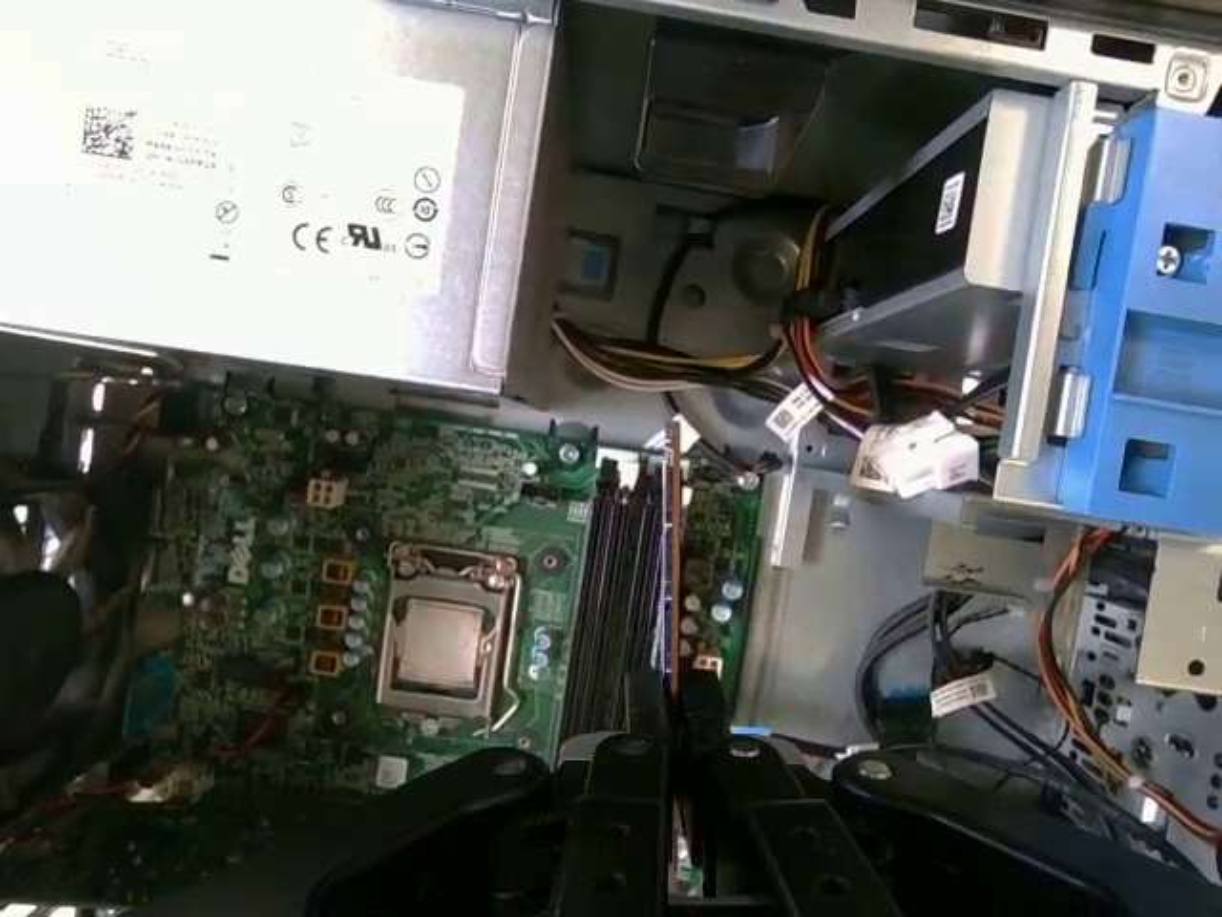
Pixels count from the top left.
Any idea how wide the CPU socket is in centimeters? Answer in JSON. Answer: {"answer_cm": 5.1}
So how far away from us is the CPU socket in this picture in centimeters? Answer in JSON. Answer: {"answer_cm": 29.8}
